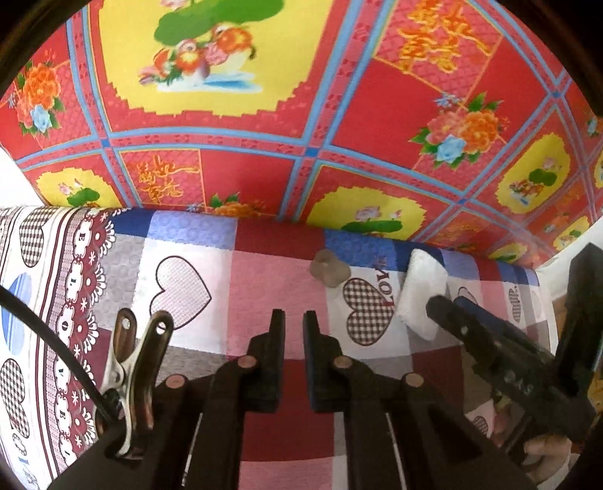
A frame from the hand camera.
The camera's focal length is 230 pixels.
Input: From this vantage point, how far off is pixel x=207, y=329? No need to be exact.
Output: 146 millimetres
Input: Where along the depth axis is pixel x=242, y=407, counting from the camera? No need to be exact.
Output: 61 millimetres
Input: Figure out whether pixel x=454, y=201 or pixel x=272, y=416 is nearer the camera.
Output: pixel x=272, y=416
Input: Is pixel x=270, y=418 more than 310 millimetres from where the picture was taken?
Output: no
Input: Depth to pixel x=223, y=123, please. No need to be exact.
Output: 113 millimetres
